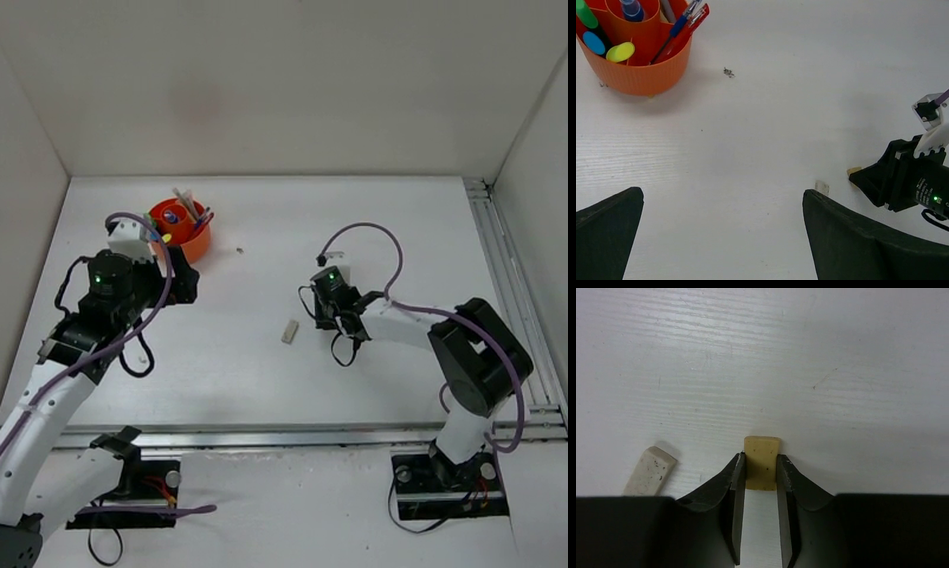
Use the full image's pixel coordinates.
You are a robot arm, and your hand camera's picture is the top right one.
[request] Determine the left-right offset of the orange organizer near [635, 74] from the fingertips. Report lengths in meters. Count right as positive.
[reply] -0.113
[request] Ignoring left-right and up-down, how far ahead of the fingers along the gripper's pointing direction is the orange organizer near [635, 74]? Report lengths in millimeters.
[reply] 208
